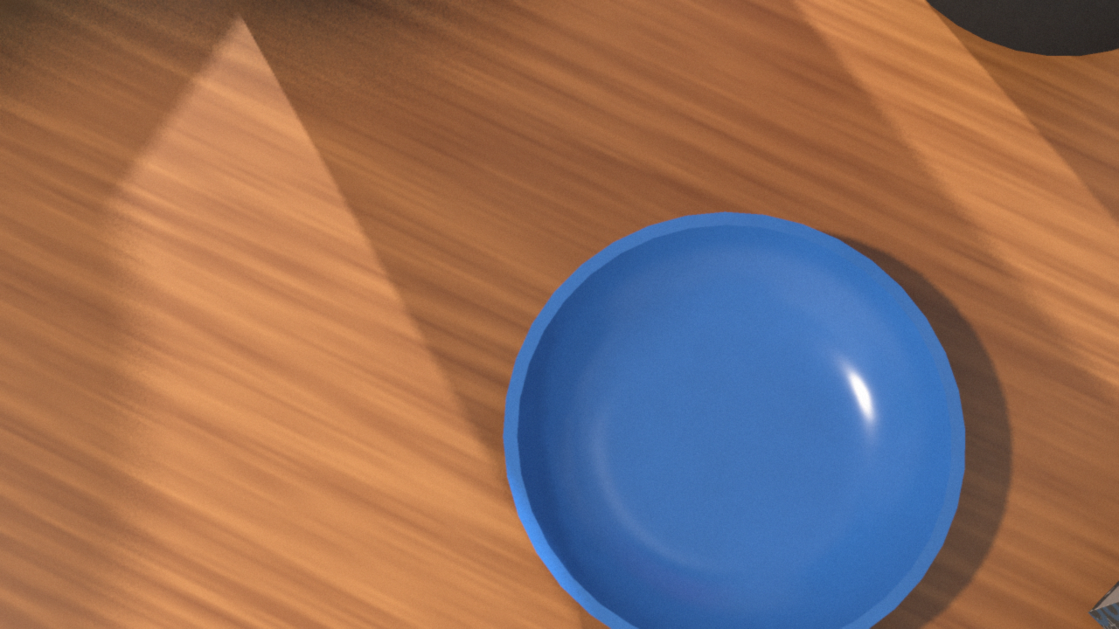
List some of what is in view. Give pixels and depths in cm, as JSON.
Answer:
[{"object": "bowl", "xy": [733, 431], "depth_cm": 42.9}]

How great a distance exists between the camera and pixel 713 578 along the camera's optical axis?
1.378ft

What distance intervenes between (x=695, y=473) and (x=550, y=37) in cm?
11.0

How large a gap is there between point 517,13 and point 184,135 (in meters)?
0.084

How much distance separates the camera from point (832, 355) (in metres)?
0.433

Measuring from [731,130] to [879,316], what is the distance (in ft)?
0.194

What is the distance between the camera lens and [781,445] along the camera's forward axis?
0.429m

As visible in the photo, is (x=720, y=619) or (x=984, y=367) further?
(x=984, y=367)

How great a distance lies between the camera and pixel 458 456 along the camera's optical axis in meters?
0.430

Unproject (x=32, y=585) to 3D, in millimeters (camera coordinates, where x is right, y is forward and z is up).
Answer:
(-115, 420, -59)

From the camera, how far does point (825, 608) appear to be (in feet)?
1.348

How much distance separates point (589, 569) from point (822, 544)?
53 mm

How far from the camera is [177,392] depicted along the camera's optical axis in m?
0.432

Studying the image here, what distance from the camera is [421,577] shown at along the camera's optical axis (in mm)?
423

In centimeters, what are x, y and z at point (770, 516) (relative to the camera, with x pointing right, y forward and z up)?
(4.7, 42.5, -4.5)

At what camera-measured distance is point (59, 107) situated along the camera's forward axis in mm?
448
